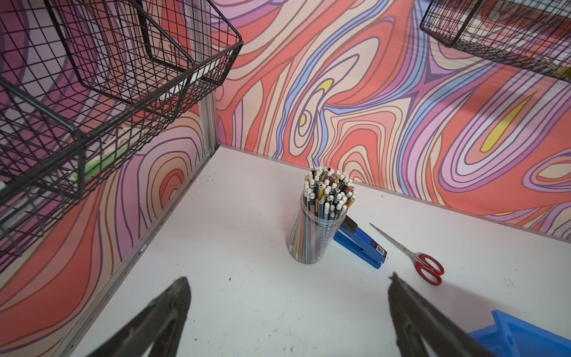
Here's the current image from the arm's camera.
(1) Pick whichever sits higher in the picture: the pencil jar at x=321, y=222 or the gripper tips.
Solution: The pencil jar at x=321, y=222.
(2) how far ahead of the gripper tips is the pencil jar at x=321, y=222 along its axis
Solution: 7.6 inches.
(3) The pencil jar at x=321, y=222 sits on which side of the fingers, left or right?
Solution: Right.
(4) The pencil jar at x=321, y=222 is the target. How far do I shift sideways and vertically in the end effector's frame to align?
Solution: Right: 2.2 inches and down: 4.8 inches.
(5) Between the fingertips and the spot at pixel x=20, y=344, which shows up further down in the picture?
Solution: The spot at pixel x=20, y=344.
